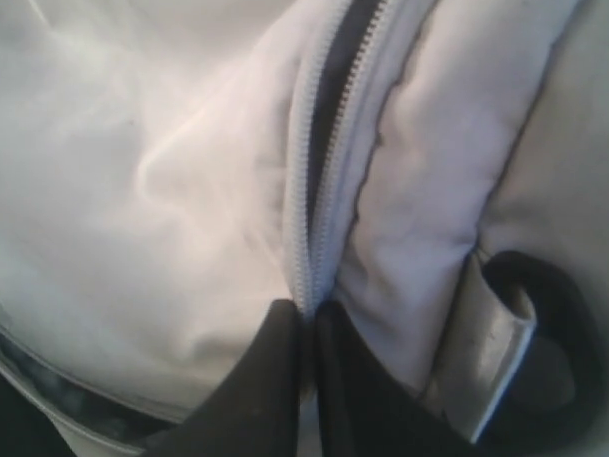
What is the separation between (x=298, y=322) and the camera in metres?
0.104

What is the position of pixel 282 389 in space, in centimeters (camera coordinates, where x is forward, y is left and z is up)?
(8.0, 0.4, -2.6)

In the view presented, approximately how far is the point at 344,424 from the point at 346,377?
0.044 ft

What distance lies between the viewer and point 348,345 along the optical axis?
9.4 centimetres

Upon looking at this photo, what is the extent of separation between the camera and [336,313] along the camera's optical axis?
10.7 centimetres

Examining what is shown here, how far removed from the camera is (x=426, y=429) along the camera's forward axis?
6.9 cm

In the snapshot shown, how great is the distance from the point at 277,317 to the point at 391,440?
1.76 inches

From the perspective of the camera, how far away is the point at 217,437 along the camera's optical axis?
0.218ft

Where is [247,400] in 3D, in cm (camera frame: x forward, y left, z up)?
(7.7, 0.9, -2.6)

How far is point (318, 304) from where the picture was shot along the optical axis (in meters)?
0.119

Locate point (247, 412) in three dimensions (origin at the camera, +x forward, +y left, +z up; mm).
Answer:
(73, 8, -27)

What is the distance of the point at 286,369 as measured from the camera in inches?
3.40

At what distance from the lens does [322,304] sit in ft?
0.371

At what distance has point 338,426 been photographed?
0.230ft

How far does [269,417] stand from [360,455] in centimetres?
1.6

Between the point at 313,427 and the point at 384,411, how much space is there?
0.038 m
